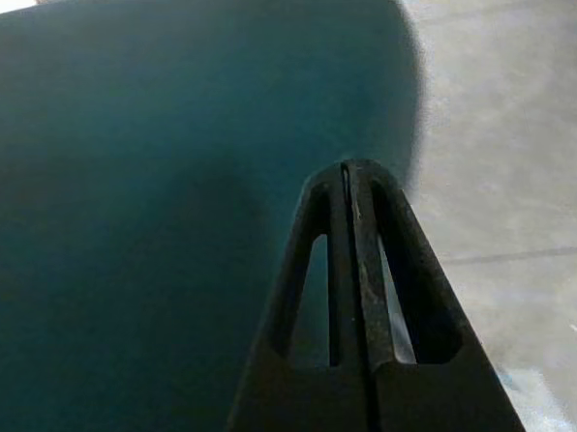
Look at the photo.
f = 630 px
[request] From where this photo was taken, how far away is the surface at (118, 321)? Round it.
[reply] The depth is 19cm.
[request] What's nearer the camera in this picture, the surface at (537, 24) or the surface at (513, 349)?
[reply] The surface at (513, 349) is closest.
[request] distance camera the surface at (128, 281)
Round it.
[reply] About 20cm from the camera.
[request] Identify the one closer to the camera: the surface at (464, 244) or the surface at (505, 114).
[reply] Pretty sure it's the surface at (464, 244).
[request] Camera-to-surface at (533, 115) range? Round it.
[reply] Its depth is about 103cm.
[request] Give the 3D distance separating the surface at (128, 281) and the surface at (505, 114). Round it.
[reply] It's about 97cm.
